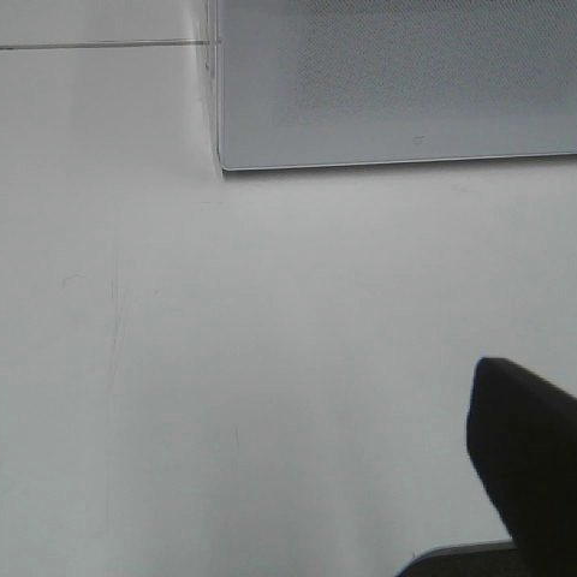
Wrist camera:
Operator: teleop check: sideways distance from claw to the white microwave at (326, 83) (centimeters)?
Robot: 7.4 cm to the right to line up with the white microwave at (326, 83).
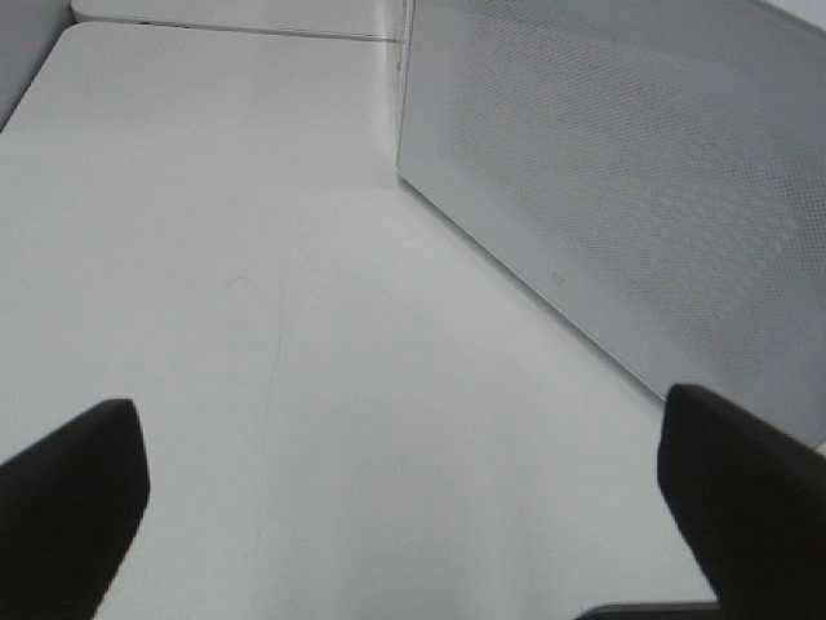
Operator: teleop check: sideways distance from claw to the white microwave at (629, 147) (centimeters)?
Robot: 12.6 cm to the right to line up with the white microwave at (629, 147).
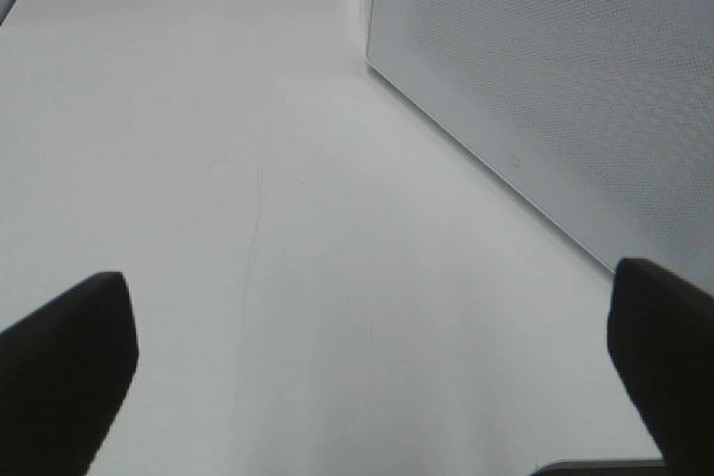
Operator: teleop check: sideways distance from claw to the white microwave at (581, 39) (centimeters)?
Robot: 12.6 cm to the right to line up with the white microwave at (581, 39).
